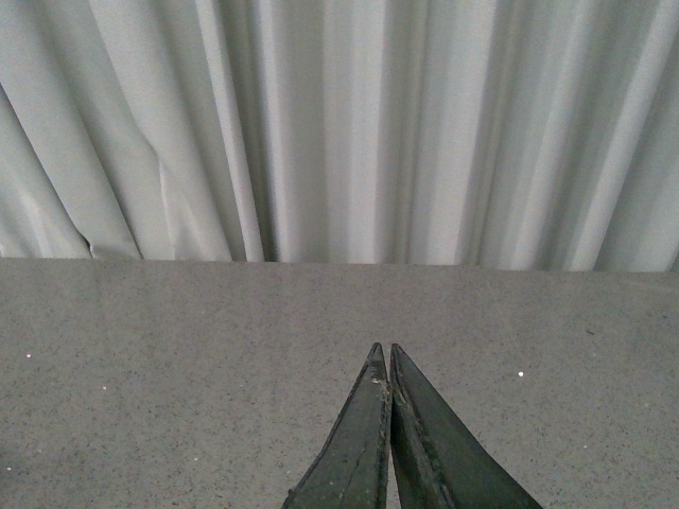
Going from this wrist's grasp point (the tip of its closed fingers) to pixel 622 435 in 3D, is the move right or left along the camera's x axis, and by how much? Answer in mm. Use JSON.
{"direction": "right", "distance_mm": 267}

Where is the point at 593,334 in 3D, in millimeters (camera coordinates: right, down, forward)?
(325, 96, 538)

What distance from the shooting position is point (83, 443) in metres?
0.403

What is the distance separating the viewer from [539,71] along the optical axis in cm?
56.2

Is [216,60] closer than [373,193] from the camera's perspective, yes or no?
Yes

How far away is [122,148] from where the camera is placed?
633 millimetres

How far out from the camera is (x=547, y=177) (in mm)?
611

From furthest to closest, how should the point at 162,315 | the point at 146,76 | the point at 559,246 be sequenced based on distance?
1. the point at 559,246
2. the point at 162,315
3. the point at 146,76

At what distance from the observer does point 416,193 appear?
68.2cm

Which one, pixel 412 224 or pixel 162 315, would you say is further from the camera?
pixel 412 224

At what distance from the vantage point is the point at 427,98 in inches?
23.78

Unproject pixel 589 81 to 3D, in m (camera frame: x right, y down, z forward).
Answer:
(0.333, -0.239, 0.559)

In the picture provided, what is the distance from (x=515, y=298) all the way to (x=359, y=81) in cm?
37.6

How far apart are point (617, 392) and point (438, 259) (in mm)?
321

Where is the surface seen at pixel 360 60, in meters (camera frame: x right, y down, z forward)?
(0.027, -0.263, 0.556)

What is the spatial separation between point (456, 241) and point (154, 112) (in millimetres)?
477

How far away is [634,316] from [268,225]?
55.3 cm

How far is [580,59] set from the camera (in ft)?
1.728

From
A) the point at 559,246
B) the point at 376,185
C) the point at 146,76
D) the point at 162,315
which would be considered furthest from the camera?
the point at 559,246

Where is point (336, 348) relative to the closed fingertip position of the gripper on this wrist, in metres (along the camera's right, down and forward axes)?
(-0.012, 0.086, 0.417)

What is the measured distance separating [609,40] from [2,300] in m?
0.903

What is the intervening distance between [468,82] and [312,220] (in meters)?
0.312

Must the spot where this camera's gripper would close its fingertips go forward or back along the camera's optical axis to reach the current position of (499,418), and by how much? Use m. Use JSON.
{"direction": "forward", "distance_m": 0.327}

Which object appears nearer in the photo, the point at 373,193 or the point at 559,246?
the point at 373,193

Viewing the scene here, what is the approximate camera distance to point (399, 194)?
26.71 inches

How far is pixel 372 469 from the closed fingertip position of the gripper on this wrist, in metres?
0.039

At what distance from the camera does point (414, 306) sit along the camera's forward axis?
59.1cm
